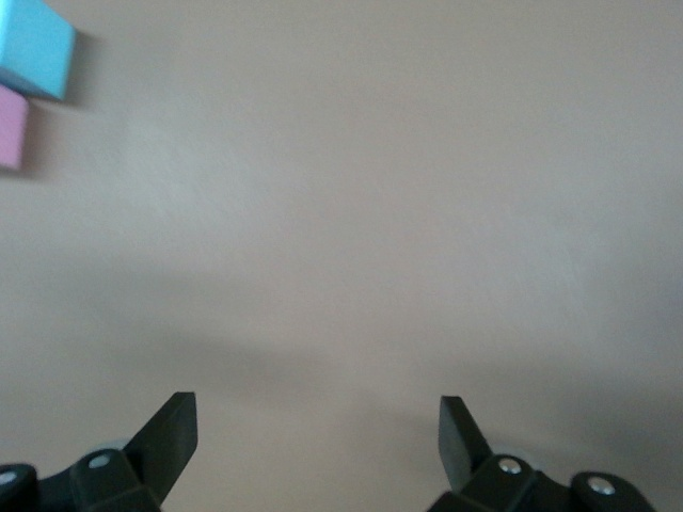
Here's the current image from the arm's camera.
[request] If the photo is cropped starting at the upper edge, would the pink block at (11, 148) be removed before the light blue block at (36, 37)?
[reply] no
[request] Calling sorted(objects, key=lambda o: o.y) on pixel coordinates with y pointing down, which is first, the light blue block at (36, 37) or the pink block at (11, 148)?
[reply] the light blue block
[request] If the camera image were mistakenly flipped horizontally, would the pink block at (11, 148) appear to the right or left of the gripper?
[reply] right
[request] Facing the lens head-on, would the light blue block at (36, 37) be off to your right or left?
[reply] right
